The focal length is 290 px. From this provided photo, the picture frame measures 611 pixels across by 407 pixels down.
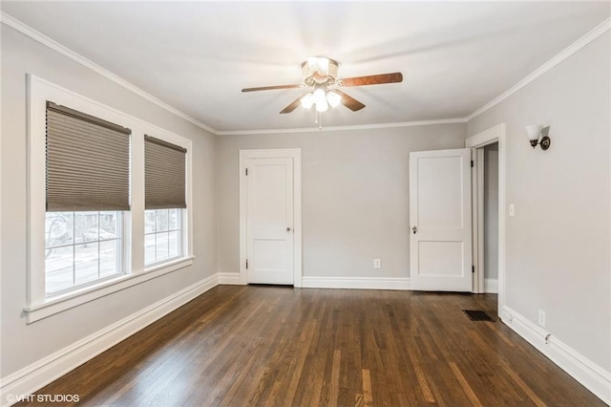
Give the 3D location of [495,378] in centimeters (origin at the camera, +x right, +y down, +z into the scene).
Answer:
(138, 127, 213)

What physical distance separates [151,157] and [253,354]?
2303 mm

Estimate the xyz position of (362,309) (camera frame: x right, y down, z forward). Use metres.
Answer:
(0.69, 1.29, 3.58)

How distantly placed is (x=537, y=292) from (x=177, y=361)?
316cm

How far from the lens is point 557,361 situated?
231cm

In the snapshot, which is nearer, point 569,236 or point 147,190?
point 569,236

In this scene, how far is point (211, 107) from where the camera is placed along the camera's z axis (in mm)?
3518

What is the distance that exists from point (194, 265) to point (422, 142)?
3.70 m

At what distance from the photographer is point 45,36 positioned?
6.70 feet

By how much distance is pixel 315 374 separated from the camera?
7.22 ft

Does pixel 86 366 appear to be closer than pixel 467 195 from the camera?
Yes

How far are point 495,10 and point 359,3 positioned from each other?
2.75ft

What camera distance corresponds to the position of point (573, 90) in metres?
2.21

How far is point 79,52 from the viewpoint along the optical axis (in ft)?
7.39

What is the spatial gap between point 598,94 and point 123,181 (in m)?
3.86

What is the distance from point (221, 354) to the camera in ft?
8.18

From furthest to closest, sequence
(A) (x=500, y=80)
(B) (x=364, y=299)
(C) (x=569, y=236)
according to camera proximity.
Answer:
1. (B) (x=364, y=299)
2. (A) (x=500, y=80)
3. (C) (x=569, y=236)

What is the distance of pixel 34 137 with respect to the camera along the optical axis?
2.00 m

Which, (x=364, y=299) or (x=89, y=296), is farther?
(x=364, y=299)

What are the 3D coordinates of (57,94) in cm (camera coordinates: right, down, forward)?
(-184, -81, 217)

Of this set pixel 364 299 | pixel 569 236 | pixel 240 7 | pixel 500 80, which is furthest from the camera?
pixel 364 299

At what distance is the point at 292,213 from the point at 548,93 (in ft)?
10.7

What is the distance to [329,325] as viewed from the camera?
309cm
